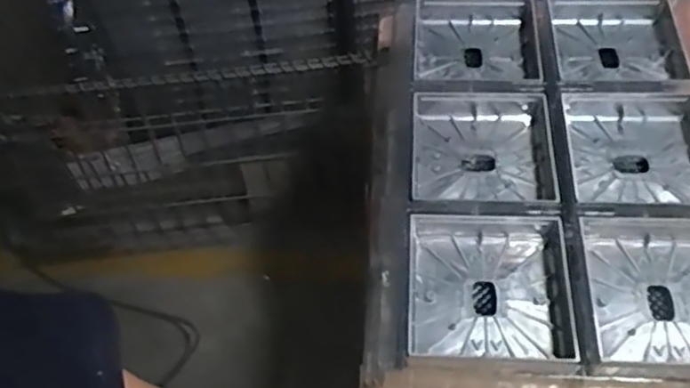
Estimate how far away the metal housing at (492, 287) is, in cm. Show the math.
Edge pixels: (409, 295), (568, 295)
Actual size ~ 13.8 cm
Size in the image = 568 - 409 = 159 px
Focal length ~ 660 px
Distance = focal length * actual size / size in the image = 660 * 13.8 / 159 = 57.3 cm
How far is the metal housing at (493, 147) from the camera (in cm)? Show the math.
Edge pixels: (412, 148), (551, 148)
Actual size ~ 13.7 cm
Size in the image = 551 - 412 = 139 px
Distance = focal length * actual size / size in the image = 660 * 13.7 / 139 = 65.1 cm
